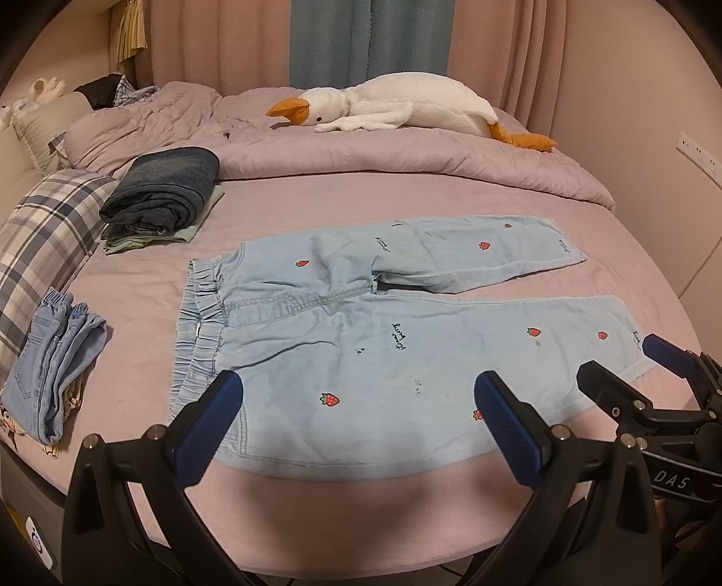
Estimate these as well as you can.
Q: distance from camera to the spot at (424, 521)? Use a full sentence.
A: The spot at (424, 521) lies at roughly 0.159 m from the camera.
Q: distance from camera to the spot at (161, 290)? Use a full sentence.
A: The spot at (161, 290) lies at roughly 0.297 m from the camera.
Q: distance from camera to the spot at (543, 270)? Use a full sentence.
A: The spot at (543, 270) lies at roughly 0.360 m from the camera.
Q: distance from camera to the spot at (439, 402)? Use a full sentence.
A: The spot at (439, 402) lies at roughly 0.231 m from the camera.
